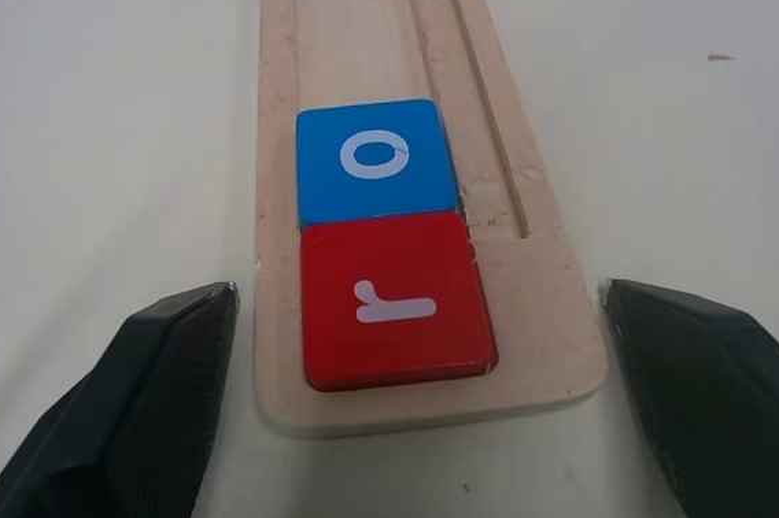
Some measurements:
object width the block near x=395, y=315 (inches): 1.2
